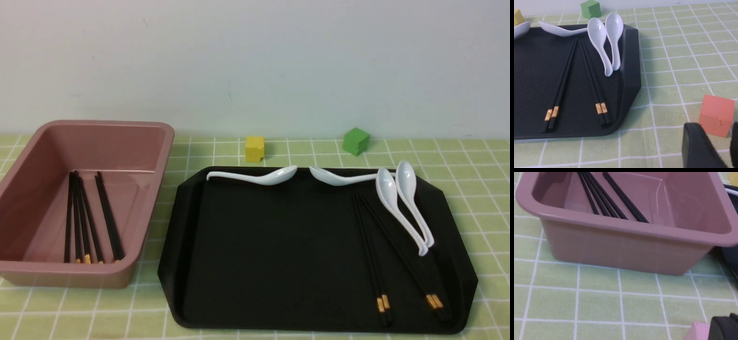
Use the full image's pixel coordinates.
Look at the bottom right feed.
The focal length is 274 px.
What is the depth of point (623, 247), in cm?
28.9
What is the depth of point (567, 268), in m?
0.32
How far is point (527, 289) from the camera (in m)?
0.29
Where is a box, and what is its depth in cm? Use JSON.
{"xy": [626, 243], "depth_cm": 28.1}
